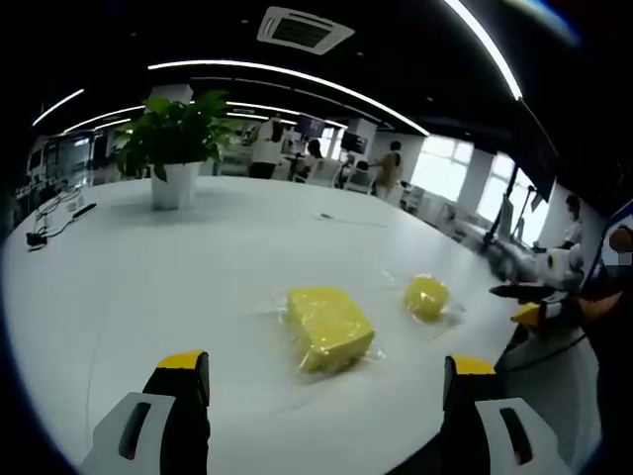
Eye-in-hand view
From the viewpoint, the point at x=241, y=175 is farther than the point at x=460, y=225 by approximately 772 mm.
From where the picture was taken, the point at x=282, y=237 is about 443 mm away.
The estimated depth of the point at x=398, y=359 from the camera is 224 mm.
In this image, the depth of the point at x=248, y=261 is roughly 332 mm.
